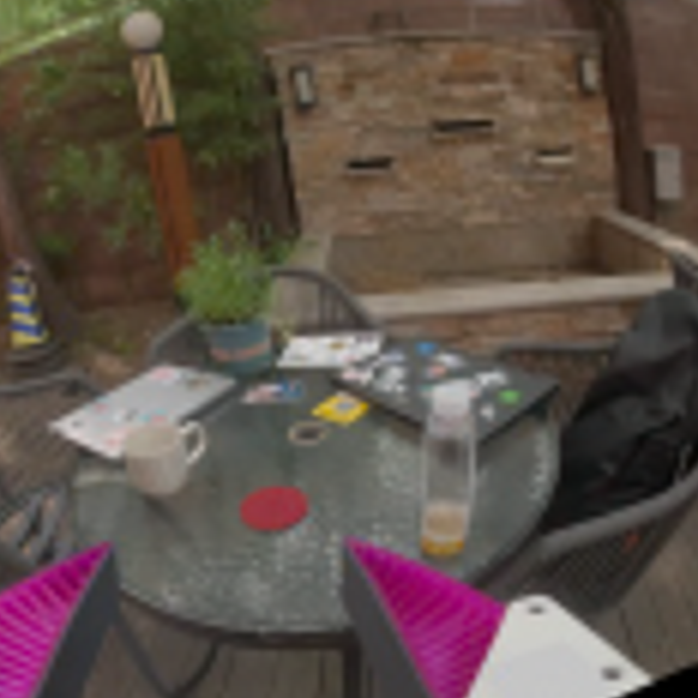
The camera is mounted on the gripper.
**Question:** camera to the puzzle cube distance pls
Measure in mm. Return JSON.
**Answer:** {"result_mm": null}

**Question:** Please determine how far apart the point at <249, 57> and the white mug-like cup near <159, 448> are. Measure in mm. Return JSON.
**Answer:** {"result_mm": 3160}

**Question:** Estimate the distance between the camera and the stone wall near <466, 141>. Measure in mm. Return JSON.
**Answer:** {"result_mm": 3655}

